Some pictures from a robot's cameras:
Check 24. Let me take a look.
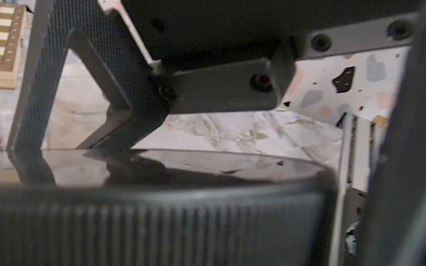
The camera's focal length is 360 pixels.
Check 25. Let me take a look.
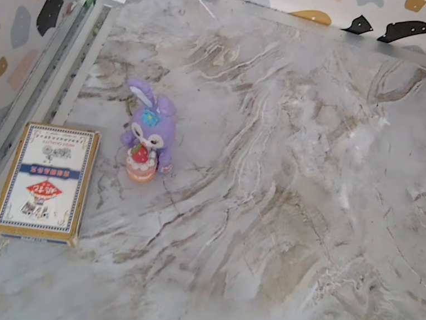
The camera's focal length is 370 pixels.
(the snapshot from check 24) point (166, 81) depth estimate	14.7 cm
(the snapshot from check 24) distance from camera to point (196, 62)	14.1 cm
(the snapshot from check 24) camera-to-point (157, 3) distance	13.3 cm
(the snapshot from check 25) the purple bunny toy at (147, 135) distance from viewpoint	29.1 cm
